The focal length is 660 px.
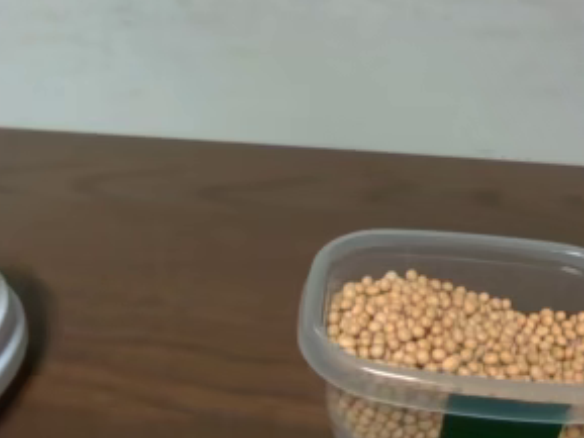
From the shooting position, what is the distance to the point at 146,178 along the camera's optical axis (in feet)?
1.847

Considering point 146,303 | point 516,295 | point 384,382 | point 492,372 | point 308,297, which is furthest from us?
point 146,303

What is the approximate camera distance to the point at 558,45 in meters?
0.548

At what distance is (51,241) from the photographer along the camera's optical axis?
47.3 cm

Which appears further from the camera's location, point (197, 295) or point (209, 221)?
point (209, 221)

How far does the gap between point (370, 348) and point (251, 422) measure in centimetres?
8.3

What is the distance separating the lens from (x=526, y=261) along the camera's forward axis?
0.327 metres

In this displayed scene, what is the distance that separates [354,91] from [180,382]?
333mm

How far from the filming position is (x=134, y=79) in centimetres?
60.8

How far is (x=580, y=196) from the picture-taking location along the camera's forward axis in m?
0.539

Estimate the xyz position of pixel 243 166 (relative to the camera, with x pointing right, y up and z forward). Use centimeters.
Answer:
(-4.2, 4.6, 58.4)

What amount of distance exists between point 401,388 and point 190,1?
428 millimetres

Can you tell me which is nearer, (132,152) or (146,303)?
(146,303)

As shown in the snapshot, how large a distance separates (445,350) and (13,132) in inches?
20.50

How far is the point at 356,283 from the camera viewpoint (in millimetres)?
324

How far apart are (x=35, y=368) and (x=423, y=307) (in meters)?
0.212

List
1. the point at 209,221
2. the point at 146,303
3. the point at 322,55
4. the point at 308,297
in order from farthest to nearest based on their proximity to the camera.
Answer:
the point at 322,55 → the point at 209,221 → the point at 146,303 → the point at 308,297

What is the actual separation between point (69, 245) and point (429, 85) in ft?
1.075

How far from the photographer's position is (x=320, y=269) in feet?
1.032

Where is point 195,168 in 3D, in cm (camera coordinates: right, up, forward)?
(-8.4, 4.3, 57.9)

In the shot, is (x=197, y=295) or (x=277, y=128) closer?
(x=197, y=295)

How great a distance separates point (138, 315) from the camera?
1.303 feet

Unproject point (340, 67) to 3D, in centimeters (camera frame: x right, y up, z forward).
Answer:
(4.3, 13.2, 57.9)
